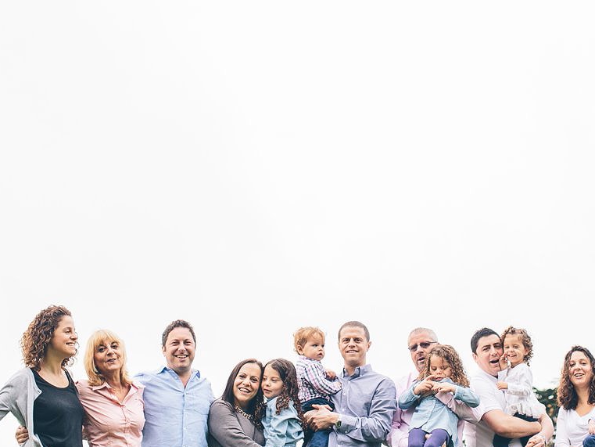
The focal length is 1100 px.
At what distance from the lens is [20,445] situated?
827 centimetres

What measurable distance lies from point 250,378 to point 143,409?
2.98 ft

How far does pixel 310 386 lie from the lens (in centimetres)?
967

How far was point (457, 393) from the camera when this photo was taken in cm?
922

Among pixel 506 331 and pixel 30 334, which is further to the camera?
pixel 506 331

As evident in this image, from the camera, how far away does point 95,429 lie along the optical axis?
28.6ft

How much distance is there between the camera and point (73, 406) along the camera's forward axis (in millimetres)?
8494

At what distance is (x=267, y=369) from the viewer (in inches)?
368

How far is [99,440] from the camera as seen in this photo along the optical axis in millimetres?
8725

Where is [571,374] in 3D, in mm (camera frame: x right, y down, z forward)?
(2456, 1355, 9867)

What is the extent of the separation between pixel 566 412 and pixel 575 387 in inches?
9.3

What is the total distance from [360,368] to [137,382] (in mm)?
1971

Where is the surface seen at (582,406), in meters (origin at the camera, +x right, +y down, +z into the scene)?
(2.54, 1.63, 9.79)

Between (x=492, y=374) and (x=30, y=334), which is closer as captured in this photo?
(x=30, y=334)

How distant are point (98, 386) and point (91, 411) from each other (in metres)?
0.22

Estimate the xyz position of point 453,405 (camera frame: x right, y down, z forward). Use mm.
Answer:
(1312, 1514, 9282)

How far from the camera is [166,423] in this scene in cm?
908

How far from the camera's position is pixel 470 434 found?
9.60 m

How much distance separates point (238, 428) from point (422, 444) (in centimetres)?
151

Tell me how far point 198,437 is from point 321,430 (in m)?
1.00
